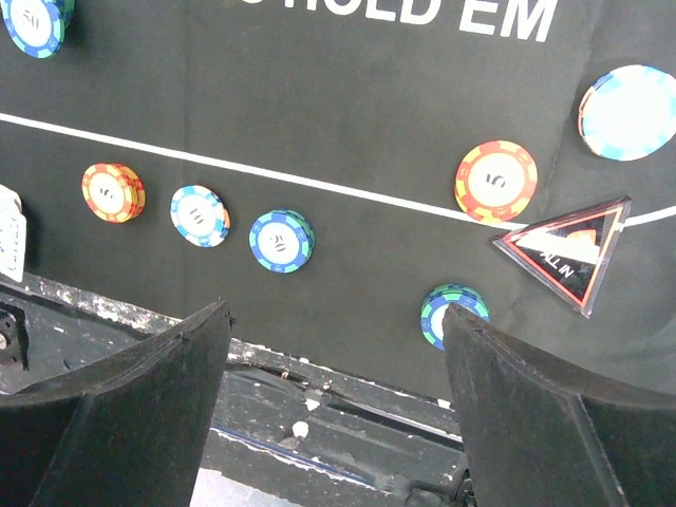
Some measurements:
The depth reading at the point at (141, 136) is 27.7 cm.
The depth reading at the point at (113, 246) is 31.8 cm.
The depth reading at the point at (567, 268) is 22.7 cm.
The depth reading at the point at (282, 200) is 26.5 cm.
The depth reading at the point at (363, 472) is 33.7 cm.
